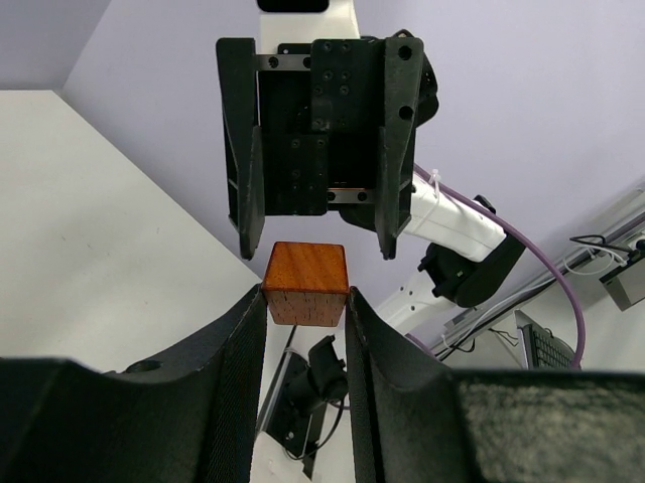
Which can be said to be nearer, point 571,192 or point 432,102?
point 432,102

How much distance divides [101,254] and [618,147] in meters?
0.926

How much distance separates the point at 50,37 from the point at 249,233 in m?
0.787

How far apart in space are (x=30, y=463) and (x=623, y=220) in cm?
95.1

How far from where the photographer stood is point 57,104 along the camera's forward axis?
809 mm

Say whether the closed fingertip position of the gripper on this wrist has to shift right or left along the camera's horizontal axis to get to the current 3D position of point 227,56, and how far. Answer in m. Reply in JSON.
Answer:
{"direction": "left", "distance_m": 0.044}

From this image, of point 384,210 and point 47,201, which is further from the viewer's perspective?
point 47,201

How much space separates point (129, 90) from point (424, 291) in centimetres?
71.6

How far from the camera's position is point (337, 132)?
231 millimetres

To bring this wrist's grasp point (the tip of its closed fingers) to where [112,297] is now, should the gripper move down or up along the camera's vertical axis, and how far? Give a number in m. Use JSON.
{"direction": "down", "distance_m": 0.062}

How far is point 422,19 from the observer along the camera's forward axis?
686 mm

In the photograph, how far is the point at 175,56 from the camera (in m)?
0.777

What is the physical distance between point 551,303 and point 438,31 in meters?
0.624

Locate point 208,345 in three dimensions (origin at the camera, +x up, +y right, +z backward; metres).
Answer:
(-0.022, -0.024, -0.083)

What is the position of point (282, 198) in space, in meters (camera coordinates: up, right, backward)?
(0.028, -0.024, -0.242)

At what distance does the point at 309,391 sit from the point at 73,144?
892 mm

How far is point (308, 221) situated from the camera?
873 millimetres

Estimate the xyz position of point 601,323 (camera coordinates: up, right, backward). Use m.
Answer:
(-0.179, 0.631, -0.878)

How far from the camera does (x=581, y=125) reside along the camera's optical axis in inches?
28.18

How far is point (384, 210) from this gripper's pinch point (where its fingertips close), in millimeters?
62

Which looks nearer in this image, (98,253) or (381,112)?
(381,112)

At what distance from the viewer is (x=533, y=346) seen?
780mm

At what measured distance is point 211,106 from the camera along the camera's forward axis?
0.804m

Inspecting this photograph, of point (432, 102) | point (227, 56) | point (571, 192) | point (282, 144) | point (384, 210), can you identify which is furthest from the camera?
point (571, 192)

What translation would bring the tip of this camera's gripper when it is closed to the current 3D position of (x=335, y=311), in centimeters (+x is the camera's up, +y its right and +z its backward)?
(-0.7, 1.1, 0.5)

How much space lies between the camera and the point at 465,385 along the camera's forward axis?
0.113 feet

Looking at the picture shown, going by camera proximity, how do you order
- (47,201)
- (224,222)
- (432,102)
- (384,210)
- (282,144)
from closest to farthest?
1. (384,210)
2. (282,144)
3. (432,102)
4. (47,201)
5. (224,222)
